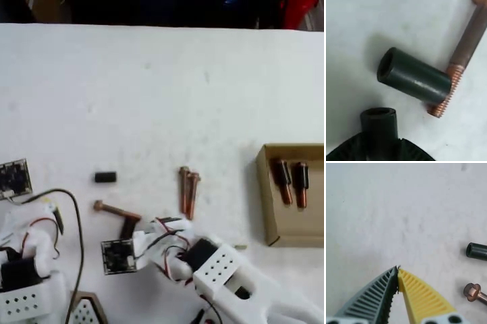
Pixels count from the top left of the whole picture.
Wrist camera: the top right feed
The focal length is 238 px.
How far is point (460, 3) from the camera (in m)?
0.140
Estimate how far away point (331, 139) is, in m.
0.125
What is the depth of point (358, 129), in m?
0.131
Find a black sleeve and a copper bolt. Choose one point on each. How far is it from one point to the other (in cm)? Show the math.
Black sleeve: at (380, 140), depth ~ 12.1 cm
Copper bolt: at (475, 37), depth ~ 13.7 cm
Gap across the image ~ 7.9 cm
Depth gap = 13.7 - 12.1 = 1.6 cm
Distance = sqrt(gap across the image**2 + depth gap**2) = sqrt(7.9**2 + 1.6**2) = 8.1 cm
